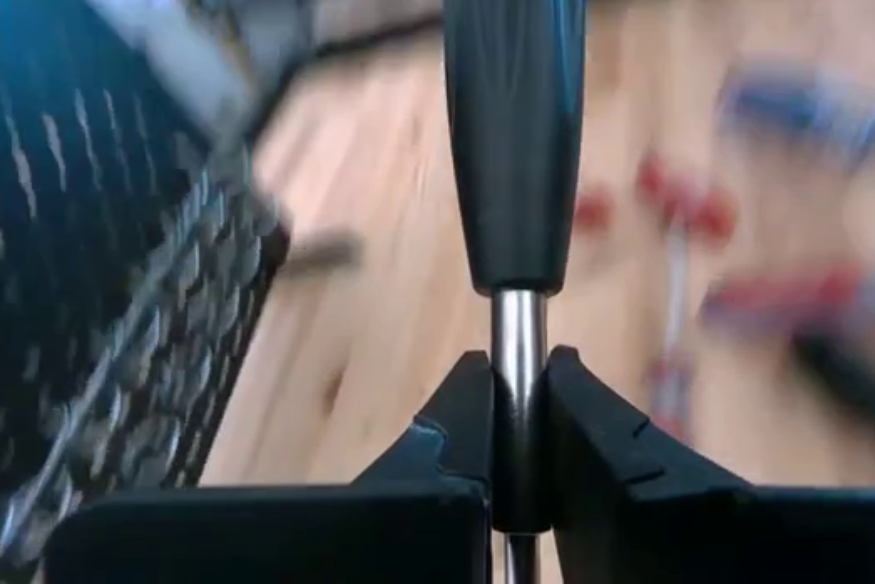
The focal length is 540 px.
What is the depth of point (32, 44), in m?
0.27
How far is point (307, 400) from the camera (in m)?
0.35
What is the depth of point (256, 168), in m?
0.58
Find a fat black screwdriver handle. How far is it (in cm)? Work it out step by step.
Location: (512, 20)
Edges: (452, 138), (579, 138)
Size in the image = 579 - 452 = 127 px
Physical size ≈ 2.3 cm
Distance from the camera = focal length · physical size / size in the image = 540 · 2.3 / 127 = 9.8 cm
